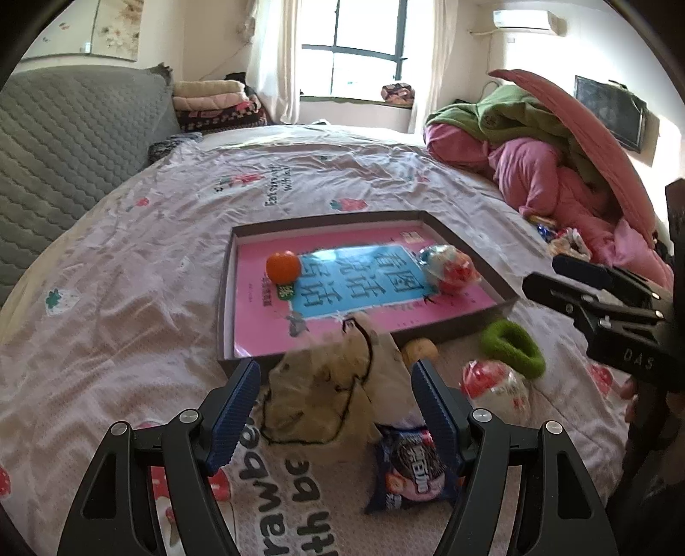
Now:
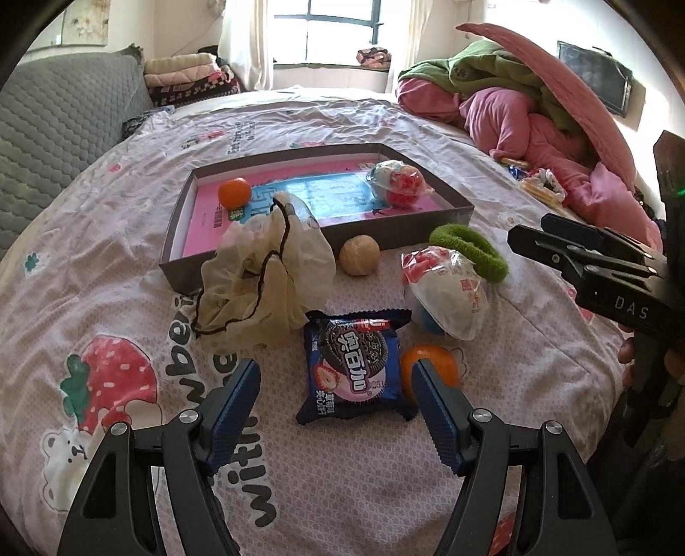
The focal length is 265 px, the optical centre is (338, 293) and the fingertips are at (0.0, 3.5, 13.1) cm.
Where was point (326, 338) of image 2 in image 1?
[397, 451]
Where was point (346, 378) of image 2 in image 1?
[412, 482]
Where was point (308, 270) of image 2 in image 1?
[384, 392]
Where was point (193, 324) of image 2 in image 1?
[262, 428]
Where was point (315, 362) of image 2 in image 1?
[386, 470]
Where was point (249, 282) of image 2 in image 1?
[319, 392]
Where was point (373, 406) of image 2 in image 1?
[431, 502]
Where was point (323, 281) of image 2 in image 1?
[398, 402]
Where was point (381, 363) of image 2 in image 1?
[442, 469]
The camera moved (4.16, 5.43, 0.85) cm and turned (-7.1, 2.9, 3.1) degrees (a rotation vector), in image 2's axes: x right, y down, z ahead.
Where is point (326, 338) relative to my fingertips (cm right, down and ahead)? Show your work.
Same point in image 1: (397, 451)
Lens distortion: too large to triangulate
Estimated depth ≈ 15.0 cm
Right of the camera = (x − centre x) × depth / focal length = (326 − 338) × 15.0 / 265 = -0.7 cm
Down from the camera = (y − centre y) × depth / focal length = (338 − 293) × 15.0 / 265 = 2.5 cm
From the fingertips = (right, down, depth) − fingertips = (-0.7, 2.5, 15.0) − (0.0, 3.5, 13.1) = (-0.7, -1.0, 1.9) cm
Between the fingers? no
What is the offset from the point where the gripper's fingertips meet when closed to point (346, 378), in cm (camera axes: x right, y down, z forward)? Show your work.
Same point in image 1: (412, 482)
Lens distortion: too large to triangulate
Estimated depth ≈ 13.9 cm
Right of the camera ≈ 0.5 cm
Down from the camera ≈ 4.6 cm
From the fingertips = (right, down, depth) − fingertips = (0.5, 4.6, 13.9) − (0.0, 3.5, 13.1) = (0.5, 1.1, 0.8) cm
Between the fingers? maybe
